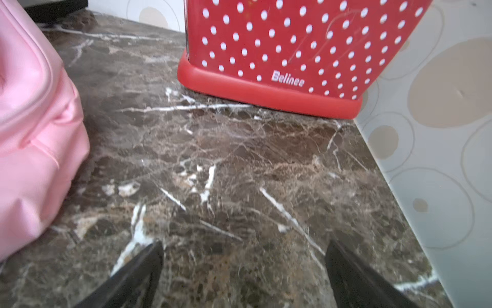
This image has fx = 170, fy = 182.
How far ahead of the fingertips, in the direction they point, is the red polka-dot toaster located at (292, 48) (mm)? 166 mm
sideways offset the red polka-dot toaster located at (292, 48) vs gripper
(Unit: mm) right: 53 mm
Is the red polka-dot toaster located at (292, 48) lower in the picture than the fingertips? no
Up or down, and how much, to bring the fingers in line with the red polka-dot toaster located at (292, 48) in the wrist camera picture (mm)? up: 100 mm
